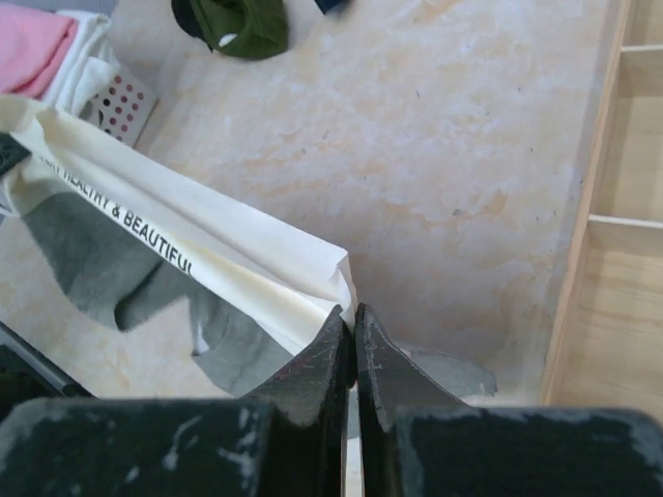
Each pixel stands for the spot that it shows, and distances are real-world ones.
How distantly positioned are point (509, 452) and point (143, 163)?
22.9cm

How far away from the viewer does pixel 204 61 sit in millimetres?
553

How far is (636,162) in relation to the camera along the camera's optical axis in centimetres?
26.9

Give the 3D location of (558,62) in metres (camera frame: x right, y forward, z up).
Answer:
(0.170, 0.320, 0.139)

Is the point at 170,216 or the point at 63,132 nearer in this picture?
the point at 170,216

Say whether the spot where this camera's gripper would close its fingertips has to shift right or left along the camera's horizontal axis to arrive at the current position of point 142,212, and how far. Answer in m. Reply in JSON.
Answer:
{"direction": "left", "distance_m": 0.092}

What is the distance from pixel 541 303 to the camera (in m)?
0.28

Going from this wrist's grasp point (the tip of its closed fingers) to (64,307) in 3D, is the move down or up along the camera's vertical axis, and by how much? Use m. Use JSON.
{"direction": "down", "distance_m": 0.046}

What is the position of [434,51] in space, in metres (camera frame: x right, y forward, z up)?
(0.090, 0.382, 0.171)

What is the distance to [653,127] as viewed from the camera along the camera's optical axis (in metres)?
0.27

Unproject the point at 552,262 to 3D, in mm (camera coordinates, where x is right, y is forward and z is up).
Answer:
(144, 279, -9)

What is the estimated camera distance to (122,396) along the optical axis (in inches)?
17.36

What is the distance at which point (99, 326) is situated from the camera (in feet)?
1.61

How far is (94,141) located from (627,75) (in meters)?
0.31

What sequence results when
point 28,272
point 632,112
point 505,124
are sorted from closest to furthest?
point 632,112 < point 505,124 < point 28,272

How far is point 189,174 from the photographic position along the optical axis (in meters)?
0.50

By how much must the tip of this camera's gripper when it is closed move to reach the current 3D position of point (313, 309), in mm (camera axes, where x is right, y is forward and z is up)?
(-14, 11, 0)

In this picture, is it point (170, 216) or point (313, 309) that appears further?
point (170, 216)

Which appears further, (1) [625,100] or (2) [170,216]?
(1) [625,100]

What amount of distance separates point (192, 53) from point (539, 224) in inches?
18.81

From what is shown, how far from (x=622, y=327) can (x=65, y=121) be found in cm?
33.2

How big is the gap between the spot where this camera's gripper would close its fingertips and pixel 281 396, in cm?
7.4

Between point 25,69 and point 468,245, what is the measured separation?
18.44 inches

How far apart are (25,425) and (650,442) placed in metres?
0.04

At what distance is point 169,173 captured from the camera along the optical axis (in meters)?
0.22

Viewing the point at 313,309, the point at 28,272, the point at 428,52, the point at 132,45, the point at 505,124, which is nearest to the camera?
the point at 313,309

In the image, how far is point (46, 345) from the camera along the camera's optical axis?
52.9 cm
